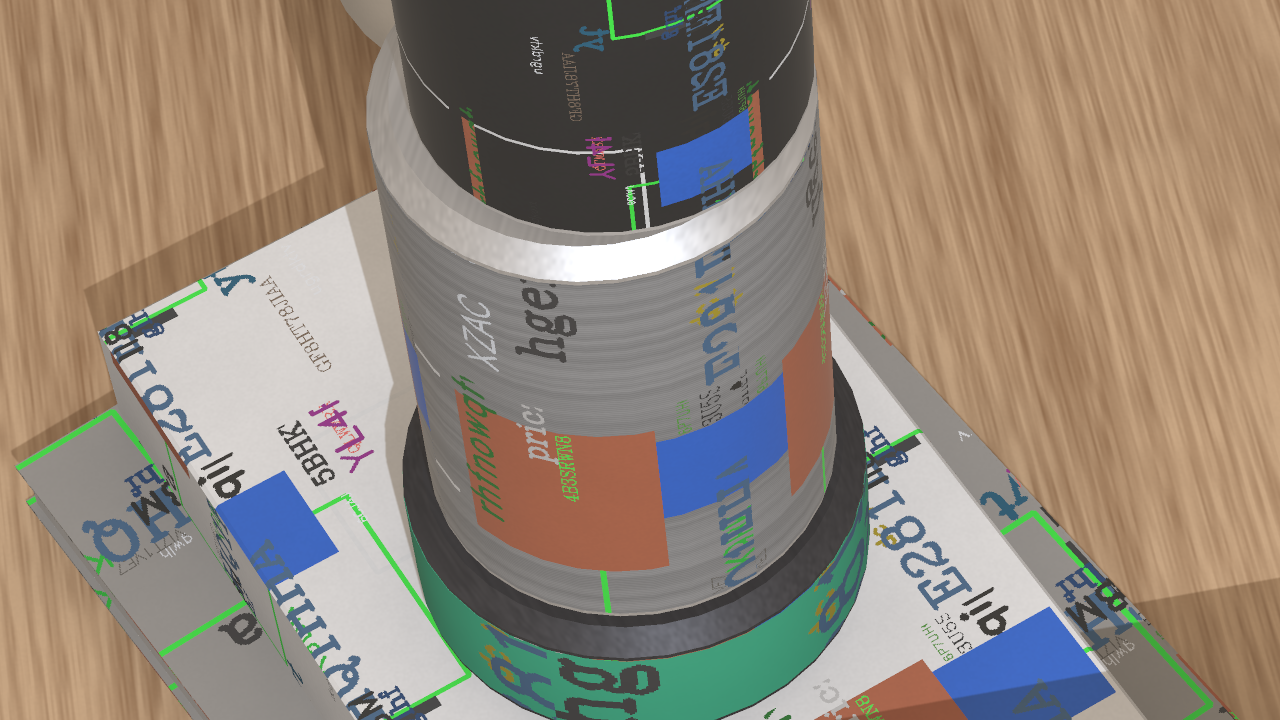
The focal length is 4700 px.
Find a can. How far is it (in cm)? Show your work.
Pixel: (614, 377)
Endpoints: (403, 326), (828, 303)
Size in pixels = √((828 − 403)² + (326 − 303)²) = 426 px
Actual size ≈ 7.2 cm
Distance = focal length × actual size / size in pixels = 4700 × 7.2 / 426 = 79.4 cm
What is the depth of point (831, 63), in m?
1.00
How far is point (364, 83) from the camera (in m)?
1.01
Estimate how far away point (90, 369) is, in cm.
97.0
